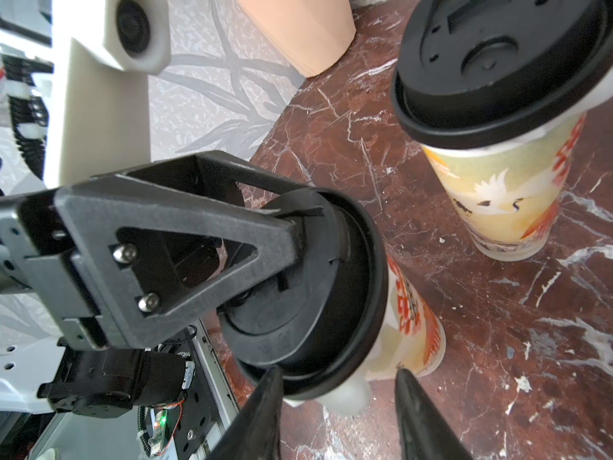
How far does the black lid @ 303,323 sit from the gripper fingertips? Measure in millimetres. 24
